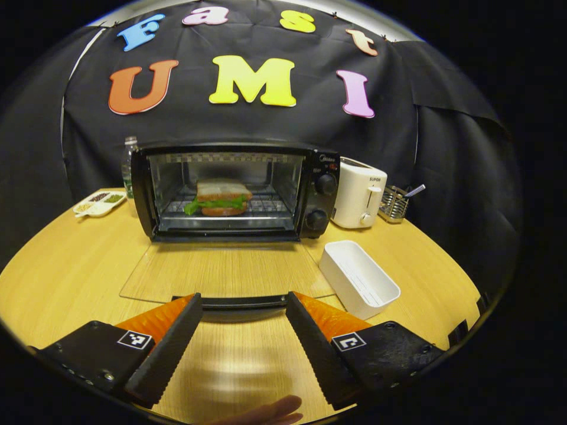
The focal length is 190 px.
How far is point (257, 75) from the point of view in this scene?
534mm

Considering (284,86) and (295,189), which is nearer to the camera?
(295,189)

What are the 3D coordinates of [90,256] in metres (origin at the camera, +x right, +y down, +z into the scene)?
(-0.350, 0.093, 0.199)

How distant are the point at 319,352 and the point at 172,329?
0.081m

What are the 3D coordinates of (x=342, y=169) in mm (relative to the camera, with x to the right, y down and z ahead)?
(127, -100, 375)

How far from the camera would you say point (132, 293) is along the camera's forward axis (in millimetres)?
176

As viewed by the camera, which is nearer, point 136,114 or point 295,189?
point 295,189

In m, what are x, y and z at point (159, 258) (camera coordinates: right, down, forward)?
(-0.201, 0.088, 0.254)

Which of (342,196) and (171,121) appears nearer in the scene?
(342,196)

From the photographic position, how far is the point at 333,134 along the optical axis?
0.698 metres

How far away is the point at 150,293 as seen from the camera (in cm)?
18.7

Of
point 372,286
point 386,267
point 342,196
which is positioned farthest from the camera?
point 342,196

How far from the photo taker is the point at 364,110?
0.672m

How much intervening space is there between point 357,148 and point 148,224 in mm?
818

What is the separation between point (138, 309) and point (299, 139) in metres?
0.735

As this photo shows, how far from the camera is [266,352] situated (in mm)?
152

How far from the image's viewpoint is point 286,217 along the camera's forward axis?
33.4 centimetres

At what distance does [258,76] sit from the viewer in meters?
0.537

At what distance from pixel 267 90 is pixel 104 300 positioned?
32.09 inches

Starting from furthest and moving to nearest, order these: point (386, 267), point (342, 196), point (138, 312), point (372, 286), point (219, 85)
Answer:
point (219, 85) → point (342, 196) → point (386, 267) → point (372, 286) → point (138, 312)

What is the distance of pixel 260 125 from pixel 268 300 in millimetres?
641

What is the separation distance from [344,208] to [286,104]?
50.7 centimetres

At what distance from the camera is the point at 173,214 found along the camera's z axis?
29.6 centimetres
